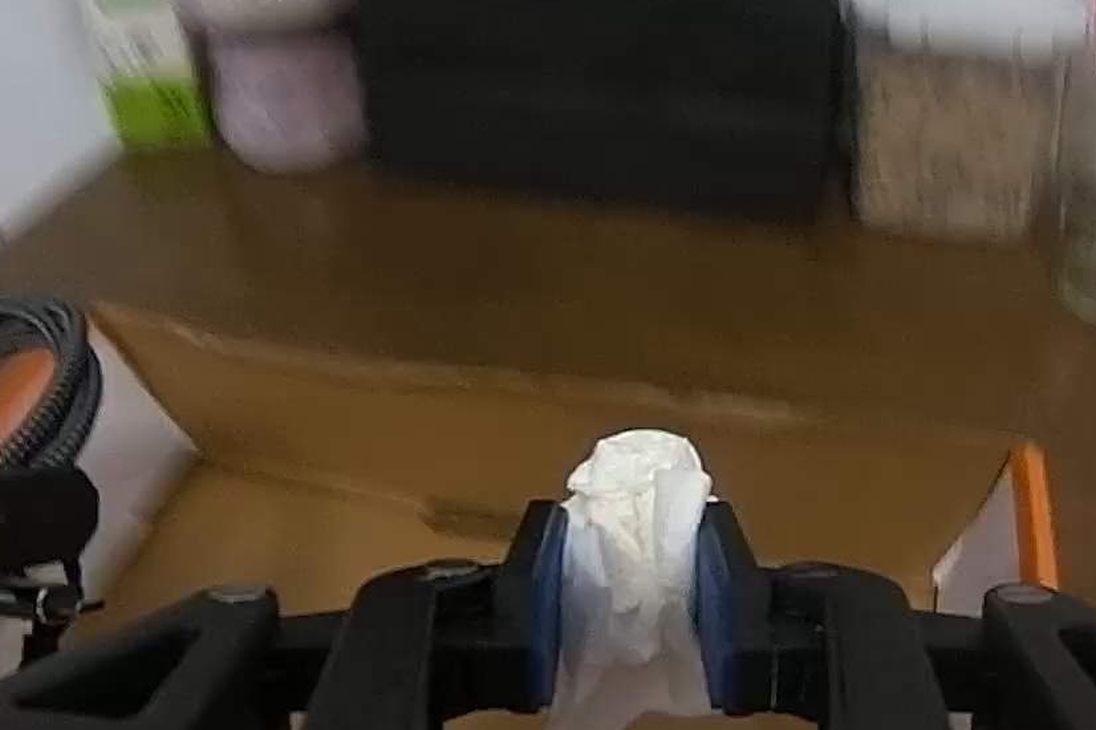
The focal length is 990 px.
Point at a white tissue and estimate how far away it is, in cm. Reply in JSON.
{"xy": [629, 648], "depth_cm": 12.5}
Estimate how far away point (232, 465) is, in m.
0.363
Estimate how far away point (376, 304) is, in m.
0.459
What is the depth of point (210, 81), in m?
0.601
